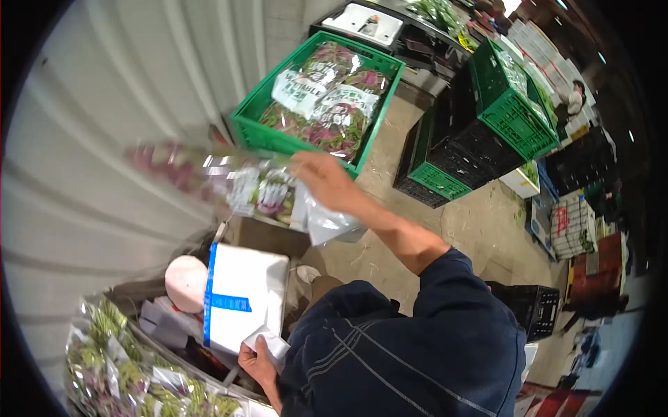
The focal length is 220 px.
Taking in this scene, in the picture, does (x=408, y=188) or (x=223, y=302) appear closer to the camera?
(x=223, y=302)

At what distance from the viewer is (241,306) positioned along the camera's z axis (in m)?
0.70

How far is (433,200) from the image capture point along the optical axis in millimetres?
1498

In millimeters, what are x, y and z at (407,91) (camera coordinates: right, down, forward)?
(806, -1240, 1864)

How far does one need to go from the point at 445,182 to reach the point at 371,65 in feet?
2.84

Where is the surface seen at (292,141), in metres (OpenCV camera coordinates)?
(-0.096, -0.187, 0.547)

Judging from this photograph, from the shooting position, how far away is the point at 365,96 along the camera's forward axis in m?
0.72

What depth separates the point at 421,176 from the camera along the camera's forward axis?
1.29 meters

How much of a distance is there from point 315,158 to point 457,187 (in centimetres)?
126.5

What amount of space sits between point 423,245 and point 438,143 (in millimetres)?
912

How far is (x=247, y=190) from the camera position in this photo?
0.30m

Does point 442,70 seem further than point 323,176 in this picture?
Yes

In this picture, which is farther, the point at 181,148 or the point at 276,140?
the point at 276,140

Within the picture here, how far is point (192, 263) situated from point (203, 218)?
1.741 feet

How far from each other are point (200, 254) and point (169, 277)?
37.0 centimetres

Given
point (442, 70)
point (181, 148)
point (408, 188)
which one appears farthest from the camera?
point (442, 70)

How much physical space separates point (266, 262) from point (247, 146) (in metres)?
0.42

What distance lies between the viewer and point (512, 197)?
1.85m

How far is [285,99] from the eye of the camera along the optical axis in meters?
0.64

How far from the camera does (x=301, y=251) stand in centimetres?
140.8

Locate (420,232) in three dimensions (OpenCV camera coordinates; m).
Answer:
(0.144, 0.033, 0.315)

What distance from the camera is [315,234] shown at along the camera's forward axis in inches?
13.03

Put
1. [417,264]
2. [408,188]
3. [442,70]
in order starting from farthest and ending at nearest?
[442,70] → [408,188] → [417,264]
